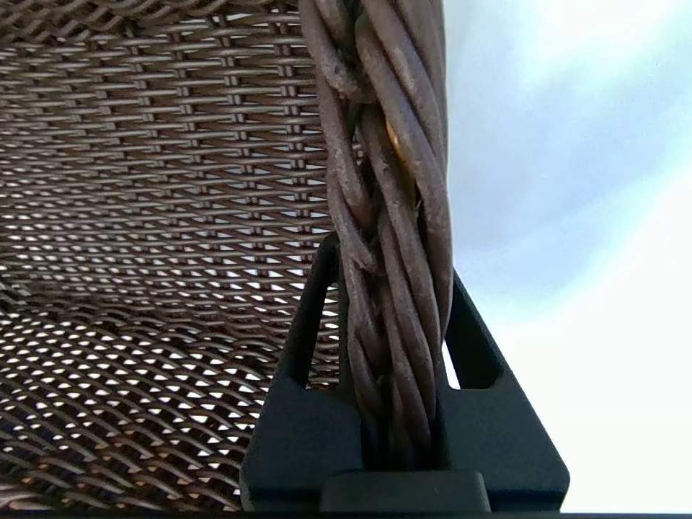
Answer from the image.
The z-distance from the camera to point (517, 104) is 212 mm.
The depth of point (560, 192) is 221 mm.
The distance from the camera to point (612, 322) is 239 mm.
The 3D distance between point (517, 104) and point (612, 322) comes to 121 mm.
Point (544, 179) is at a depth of 221 mm.
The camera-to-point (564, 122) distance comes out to 208 mm.
